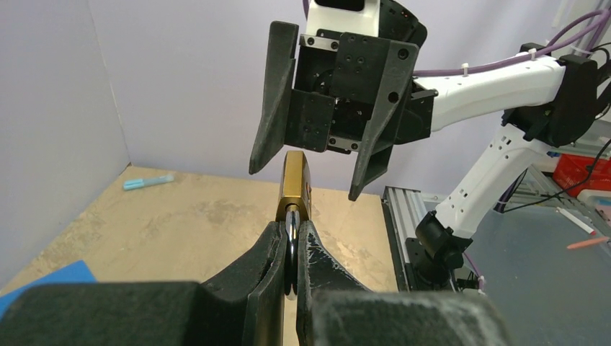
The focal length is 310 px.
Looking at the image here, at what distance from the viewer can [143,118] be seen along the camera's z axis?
0.808m

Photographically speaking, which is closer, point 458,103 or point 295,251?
point 295,251

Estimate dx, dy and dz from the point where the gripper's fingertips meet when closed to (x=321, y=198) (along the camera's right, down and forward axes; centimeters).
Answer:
(3.8, 3.5, 67.3)

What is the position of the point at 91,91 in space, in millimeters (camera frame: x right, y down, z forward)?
(-497, -191, 698)

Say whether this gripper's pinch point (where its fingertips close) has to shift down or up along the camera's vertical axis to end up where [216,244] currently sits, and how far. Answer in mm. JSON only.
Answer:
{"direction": "down", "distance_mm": 121}

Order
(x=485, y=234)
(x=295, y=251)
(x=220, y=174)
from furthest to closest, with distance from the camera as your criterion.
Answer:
1. (x=220, y=174)
2. (x=485, y=234)
3. (x=295, y=251)

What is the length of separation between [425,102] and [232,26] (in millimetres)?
505

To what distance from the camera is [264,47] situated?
687 millimetres

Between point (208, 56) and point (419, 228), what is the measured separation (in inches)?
23.22

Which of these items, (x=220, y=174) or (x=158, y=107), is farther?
(x=220, y=174)

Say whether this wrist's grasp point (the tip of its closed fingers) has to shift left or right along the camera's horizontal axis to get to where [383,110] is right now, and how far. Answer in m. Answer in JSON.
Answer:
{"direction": "right", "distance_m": 0.059}

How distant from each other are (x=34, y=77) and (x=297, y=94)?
57.8 cm

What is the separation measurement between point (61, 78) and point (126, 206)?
0.295 m

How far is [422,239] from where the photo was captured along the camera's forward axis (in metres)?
0.581

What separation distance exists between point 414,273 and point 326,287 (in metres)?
0.658

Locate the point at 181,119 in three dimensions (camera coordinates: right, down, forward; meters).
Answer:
(-0.334, -0.147, 0.800)

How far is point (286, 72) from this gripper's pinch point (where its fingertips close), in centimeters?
13.3

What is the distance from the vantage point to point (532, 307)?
1.944 feet

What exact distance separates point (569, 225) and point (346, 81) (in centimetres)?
89.1

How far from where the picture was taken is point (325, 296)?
34 millimetres

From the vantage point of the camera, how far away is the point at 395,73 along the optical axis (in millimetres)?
222

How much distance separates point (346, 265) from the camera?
643 millimetres

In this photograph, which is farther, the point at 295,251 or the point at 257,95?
the point at 257,95

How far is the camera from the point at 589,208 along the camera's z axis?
2.941 feet

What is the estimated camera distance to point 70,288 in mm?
34

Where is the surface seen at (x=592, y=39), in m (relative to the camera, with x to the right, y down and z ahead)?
(0.530, -0.256, 0.577)

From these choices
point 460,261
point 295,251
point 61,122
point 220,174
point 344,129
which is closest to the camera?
point 295,251
